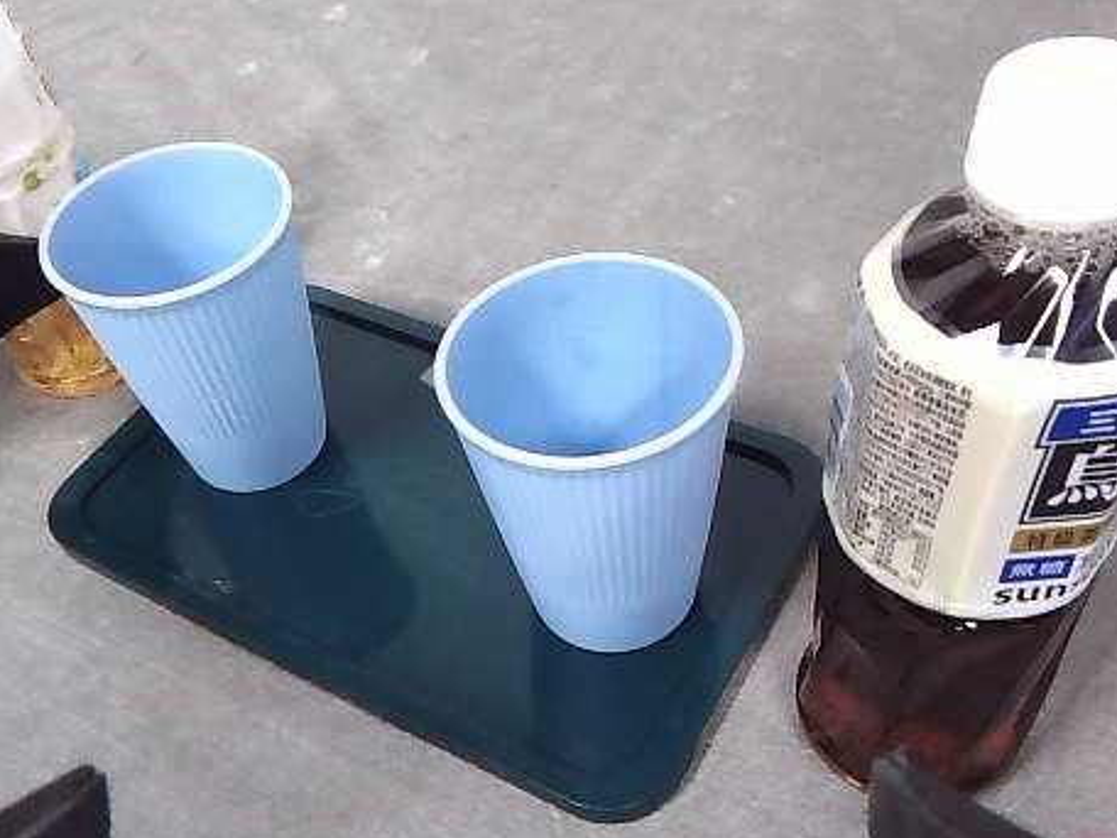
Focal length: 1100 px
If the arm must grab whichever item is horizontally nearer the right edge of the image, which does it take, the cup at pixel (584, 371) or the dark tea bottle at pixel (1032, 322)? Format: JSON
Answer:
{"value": "the dark tea bottle"}
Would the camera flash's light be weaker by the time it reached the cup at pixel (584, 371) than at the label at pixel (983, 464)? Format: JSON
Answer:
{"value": "yes"}
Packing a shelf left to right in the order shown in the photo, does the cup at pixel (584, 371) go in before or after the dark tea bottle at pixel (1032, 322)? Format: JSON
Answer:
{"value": "before"}
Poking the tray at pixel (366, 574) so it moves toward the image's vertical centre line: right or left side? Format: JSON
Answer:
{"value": "left"}
